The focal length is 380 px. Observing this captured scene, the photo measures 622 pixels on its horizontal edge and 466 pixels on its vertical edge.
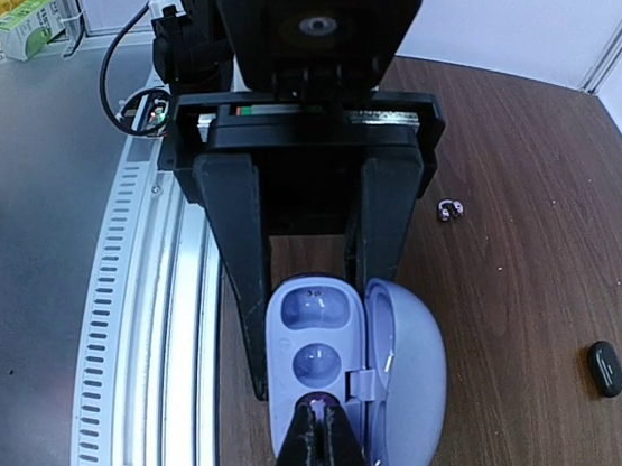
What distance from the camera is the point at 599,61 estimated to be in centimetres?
58.1

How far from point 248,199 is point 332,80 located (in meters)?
0.04

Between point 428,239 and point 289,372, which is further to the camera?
point 428,239

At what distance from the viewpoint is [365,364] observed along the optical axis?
0.325ft

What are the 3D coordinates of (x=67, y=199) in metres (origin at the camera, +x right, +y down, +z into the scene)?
(-0.268, -0.034, 0.359)

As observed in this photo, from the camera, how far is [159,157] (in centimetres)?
39.0

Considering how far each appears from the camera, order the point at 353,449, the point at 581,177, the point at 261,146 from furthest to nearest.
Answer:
the point at 581,177 > the point at 261,146 > the point at 353,449

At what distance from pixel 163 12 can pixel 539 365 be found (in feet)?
1.64

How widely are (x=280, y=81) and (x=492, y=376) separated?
0.34 m

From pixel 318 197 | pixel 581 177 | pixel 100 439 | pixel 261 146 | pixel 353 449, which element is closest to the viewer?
pixel 353 449

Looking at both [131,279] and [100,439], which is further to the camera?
[131,279]

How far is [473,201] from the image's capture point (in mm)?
417

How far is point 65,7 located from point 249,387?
0.61 metres

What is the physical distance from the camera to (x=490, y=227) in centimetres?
40.1

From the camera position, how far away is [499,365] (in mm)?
323

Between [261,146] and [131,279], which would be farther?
[131,279]

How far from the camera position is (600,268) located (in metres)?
0.39

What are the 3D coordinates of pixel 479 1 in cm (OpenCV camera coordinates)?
(27.8, -37.9, 50.3)

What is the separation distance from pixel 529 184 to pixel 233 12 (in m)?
0.49

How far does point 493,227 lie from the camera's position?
1.318ft

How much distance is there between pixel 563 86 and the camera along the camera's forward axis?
1.935ft

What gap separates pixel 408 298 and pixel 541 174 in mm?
481

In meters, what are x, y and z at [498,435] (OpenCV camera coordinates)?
(0.173, 0.189, 0.290)
